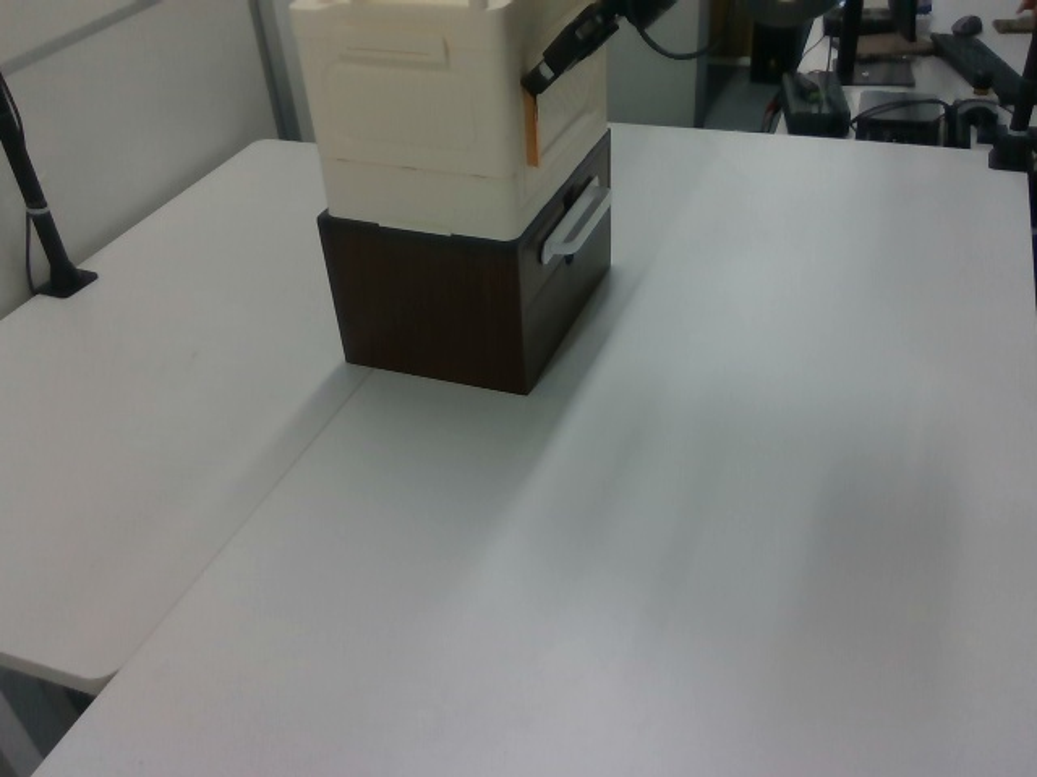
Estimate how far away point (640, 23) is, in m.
0.957
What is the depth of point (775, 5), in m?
0.813
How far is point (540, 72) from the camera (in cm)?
101.1
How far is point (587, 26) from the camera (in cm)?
94.7
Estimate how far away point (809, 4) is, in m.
0.806
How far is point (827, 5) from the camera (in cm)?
80.9
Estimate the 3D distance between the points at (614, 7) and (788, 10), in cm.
19.1
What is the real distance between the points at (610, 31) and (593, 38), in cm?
1.9
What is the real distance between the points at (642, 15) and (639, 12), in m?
0.005
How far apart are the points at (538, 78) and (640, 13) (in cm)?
12.5
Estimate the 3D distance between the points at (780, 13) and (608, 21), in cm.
19.0
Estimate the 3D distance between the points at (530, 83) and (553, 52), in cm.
4.7
